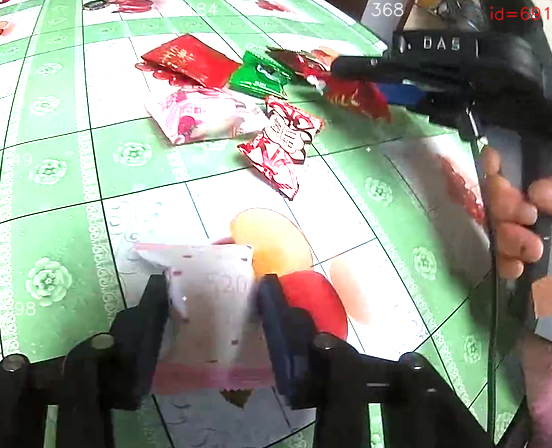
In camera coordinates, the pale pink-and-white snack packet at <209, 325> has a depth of 11 cm.
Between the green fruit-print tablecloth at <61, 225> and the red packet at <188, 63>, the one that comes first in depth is the green fruit-print tablecloth.
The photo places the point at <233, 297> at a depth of 11 cm.
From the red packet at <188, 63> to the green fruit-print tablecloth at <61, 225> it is 16 cm.
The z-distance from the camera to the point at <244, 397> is 11 cm.
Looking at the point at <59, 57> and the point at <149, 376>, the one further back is the point at <59, 57>.
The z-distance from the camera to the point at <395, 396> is 7 cm.
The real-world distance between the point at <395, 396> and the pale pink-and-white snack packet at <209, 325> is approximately 7 cm.
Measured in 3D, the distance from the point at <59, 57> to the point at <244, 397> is 29 cm.
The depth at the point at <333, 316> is 14 cm.
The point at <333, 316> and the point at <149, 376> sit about 9 cm from each other.
